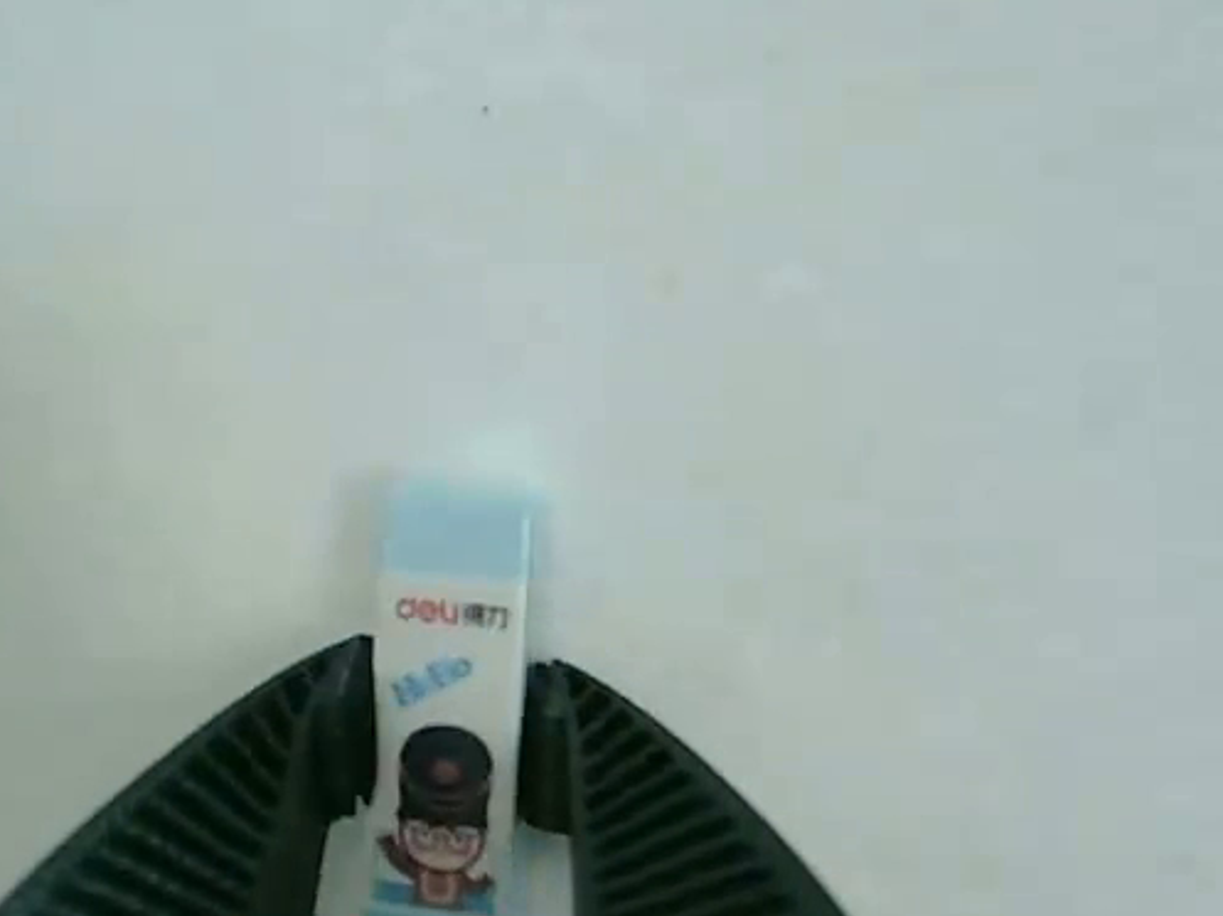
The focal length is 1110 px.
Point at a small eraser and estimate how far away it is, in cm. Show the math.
Pixel: (456, 547)
Edges: (378, 777), (516, 783)
Span in pixels = sqrt((516 - 378)**2 + (783 - 777)**2) = 138 px
Real span ~ 1.6 cm
Depth = focal length * real span / span in pixels = 1110 * 1.6 / 138 = 12.9 cm
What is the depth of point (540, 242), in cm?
13.8
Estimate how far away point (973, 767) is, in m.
0.131
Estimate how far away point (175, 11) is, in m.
0.147
